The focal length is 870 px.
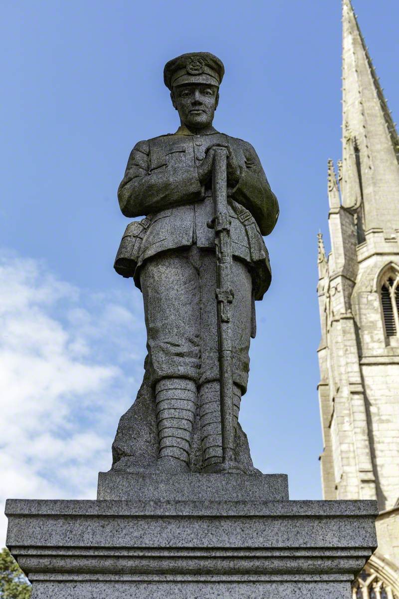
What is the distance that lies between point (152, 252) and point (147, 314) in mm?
371

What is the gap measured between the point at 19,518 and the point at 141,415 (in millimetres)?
1212

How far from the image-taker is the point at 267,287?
5461 millimetres

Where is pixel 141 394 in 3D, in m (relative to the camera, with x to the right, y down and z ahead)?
(-0.34, 0.55, 5.10)

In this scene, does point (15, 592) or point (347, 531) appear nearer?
point (347, 531)

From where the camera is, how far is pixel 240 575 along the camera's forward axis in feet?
12.9

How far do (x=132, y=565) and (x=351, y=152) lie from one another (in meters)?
56.8

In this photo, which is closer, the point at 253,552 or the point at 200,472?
the point at 253,552

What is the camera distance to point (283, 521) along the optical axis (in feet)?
13.0

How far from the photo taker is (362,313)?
161ft

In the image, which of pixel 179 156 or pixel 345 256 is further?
pixel 345 256

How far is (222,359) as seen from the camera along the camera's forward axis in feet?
15.4

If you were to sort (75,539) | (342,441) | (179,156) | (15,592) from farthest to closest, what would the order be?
(342,441) → (15,592) → (179,156) → (75,539)

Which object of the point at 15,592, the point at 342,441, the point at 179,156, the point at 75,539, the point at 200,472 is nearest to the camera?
the point at 75,539

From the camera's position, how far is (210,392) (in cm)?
486

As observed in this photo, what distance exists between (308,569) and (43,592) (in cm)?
119

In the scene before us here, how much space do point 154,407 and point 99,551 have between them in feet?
4.12

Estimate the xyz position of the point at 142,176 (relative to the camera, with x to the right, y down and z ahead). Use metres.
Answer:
(-0.36, -0.77, 5.52)

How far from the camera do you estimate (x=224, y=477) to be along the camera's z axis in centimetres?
435

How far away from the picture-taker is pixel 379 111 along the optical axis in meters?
61.3

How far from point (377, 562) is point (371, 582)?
96 cm

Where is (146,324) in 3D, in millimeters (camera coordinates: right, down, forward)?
(-316, 147, 5203)

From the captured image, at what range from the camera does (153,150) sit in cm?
571
